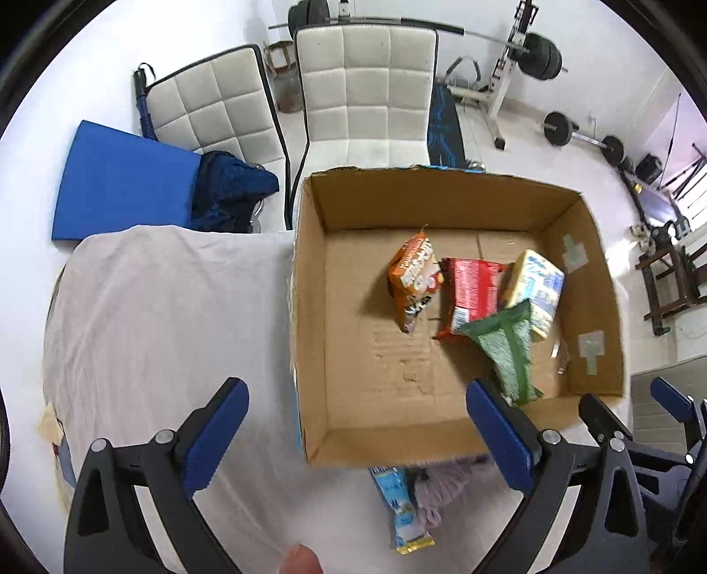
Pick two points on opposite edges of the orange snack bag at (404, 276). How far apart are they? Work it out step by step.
Real span ≈ 5.8 cm
Edges: (388, 266), (432, 294)
Span in pixels = sqrt((432 - 388)^2 + (294 - 266)^2) = 52 px
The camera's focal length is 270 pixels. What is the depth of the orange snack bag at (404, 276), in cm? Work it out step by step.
Distance from the camera = focal length * real span / span in pixels = 270 * 5.8 / 52 = 30.1 cm
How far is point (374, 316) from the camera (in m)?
0.331
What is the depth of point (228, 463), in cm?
26.9
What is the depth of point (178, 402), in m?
0.287
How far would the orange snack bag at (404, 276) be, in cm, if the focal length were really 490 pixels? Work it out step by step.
Distance from the camera = focal length * real span / span in pixels = 490 * 5.8 / 52 = 54.7 cm
